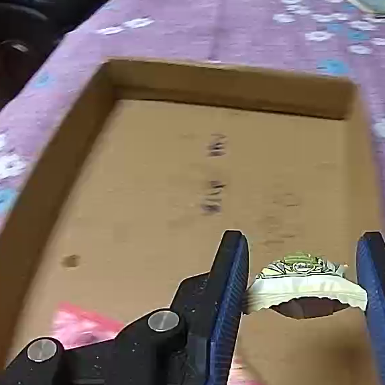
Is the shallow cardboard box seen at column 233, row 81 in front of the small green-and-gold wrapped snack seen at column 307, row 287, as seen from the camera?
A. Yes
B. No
B. No

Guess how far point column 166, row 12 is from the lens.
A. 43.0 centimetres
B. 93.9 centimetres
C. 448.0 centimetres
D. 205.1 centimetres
A. 43.0 centimetres

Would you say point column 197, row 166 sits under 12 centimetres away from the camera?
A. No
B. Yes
A. No

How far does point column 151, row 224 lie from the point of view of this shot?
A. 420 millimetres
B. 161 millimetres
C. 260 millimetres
C. 260 millimetres

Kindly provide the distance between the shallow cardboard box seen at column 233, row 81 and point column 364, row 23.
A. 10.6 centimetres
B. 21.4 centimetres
B. 21.4 centimetres

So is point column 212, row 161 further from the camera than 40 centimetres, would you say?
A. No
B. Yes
A. No

